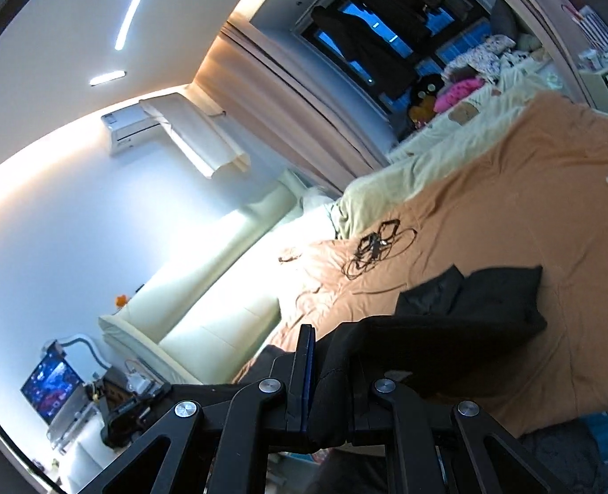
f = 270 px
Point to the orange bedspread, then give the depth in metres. column 543, row 205, 0.47 metres
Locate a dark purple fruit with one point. I don't see a dark purple fruit.
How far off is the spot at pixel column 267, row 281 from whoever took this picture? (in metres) Somewhere near 1.56 metres.
